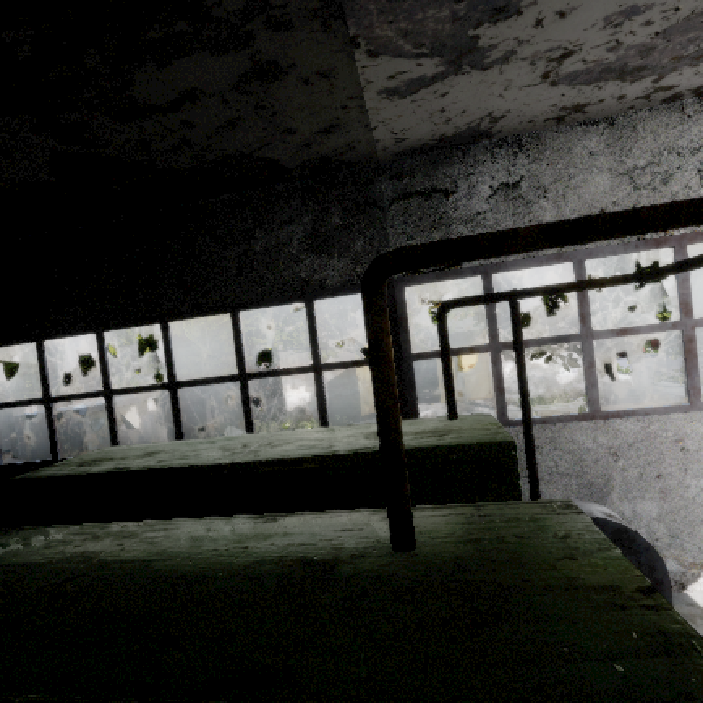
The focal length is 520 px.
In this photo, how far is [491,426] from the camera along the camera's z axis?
6.10 meters

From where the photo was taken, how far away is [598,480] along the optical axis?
799cm

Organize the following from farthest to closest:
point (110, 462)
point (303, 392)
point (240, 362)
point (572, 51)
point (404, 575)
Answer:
point (303, 392) → point (240, 362) → point (110, 462) → point (572, 51) → point (404, 575)

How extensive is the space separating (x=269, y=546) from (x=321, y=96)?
494 centimetres

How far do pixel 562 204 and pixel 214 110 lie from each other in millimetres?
5103

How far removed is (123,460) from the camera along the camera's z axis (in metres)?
6.48

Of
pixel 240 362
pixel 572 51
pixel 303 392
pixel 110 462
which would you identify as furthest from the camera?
pixel 303 392

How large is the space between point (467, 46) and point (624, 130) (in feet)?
11.9

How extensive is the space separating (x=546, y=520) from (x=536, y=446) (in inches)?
213

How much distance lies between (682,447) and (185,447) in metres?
7.06

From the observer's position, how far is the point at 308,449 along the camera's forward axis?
5.89 meters

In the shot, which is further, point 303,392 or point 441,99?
point 303,392

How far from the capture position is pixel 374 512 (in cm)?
338

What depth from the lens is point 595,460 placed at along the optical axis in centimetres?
799

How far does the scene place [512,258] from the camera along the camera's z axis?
809cm

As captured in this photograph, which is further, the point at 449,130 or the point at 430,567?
the point at 449,130

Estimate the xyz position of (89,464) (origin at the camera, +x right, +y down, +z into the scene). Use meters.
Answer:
(-3.49, 1.51, 6.51)

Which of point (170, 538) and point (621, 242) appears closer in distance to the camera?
point (170, 538)

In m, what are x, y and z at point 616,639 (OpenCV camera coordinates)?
(0.88, 0.98, 1.81)

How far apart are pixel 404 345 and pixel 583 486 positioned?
3.38 metres

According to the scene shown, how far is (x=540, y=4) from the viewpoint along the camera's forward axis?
4.93m

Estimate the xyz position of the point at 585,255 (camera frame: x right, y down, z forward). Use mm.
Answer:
(3347, -1373, 8000)

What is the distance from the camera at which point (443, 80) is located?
6008 millimetres
